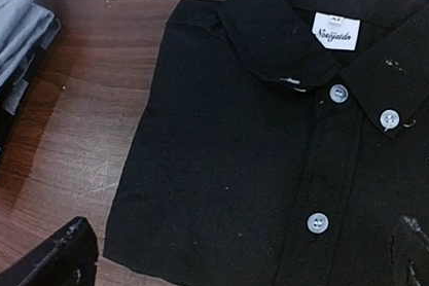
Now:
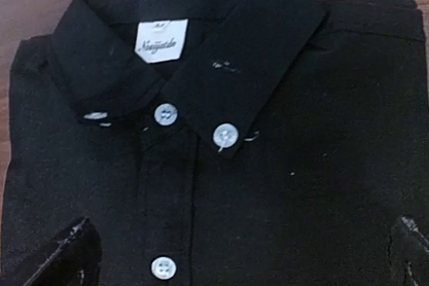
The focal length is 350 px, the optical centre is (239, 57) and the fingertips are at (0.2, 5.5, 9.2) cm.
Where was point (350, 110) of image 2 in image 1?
out of view
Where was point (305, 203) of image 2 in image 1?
out of view
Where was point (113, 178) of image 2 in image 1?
[280, 139]
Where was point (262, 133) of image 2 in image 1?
[416, 122]
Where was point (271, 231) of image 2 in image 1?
[408, 202]
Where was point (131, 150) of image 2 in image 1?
[302, 118]
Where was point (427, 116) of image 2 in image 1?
out of view
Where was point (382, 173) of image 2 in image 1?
out of view
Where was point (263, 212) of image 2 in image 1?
[406, 186]
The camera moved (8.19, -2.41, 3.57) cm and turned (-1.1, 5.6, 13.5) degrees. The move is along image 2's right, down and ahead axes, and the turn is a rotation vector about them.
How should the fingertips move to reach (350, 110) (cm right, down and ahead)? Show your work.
Same point in image 1: out of view, so can't triangulate
Estimated depth ≈ 16.3 cm
Right of the camera ≈ 5.4 cm
Down from the camera ≈ 2.6 cm
Offset = (right, down, depth) - fingertips = (5.4, 2.6, 16.3) - (0.2, 5.5, 9.2) = (5.2, -2.9, 7.1) cm
If I closed now, would that point be between the fingertips? no
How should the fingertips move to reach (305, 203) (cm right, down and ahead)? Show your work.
Same point in image 1: out of view, so can't triangulate
Estimated depth ≈ 15.1 cm
Right of the camera ≈ 3.0 cm
Down from the camera ≈ 6.8 cm
Offset = (right, down, depth) - fingertips = (3.0, 6.8, 15.1) - (0.2, 5.5, 9.2) = (2.8, 1.3, 5.9) cm
If I closed now, would that point be between the fingertips? no
